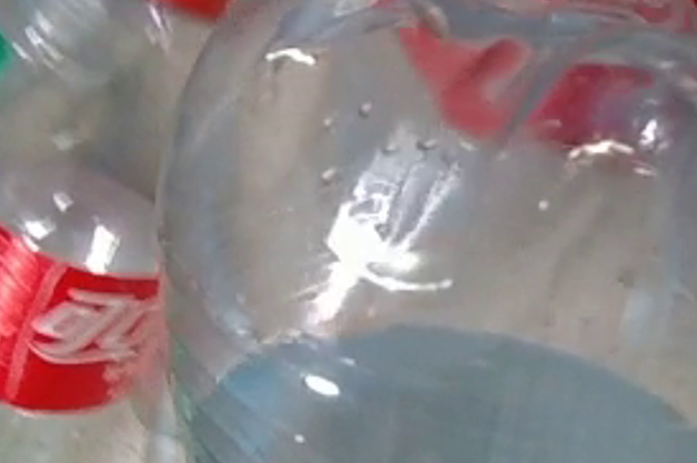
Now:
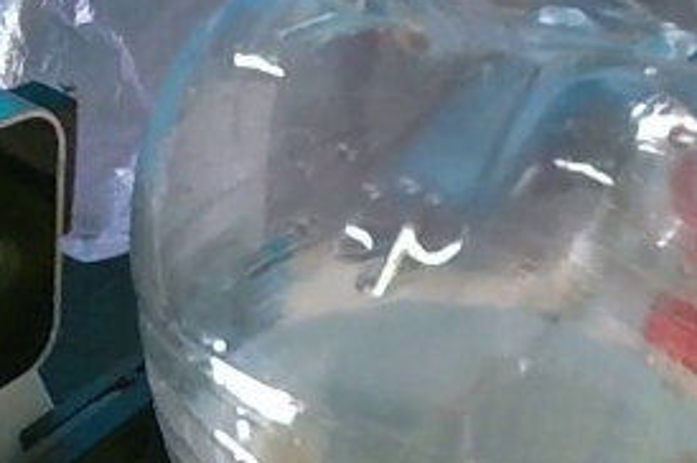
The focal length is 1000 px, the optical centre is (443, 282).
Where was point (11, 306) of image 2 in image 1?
moved
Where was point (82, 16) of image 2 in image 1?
out of view
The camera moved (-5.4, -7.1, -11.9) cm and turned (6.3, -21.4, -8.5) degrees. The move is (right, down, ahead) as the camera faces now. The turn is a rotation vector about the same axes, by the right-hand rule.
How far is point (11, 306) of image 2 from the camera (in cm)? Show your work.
Match in image 1: it moved, so can't triangulate
Estimated depth ≈ 13.9 cm
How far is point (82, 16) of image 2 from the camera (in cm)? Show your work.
Match in image 1: out of view, so can't triangulate
Estimated depth ≈ 28.7 cm
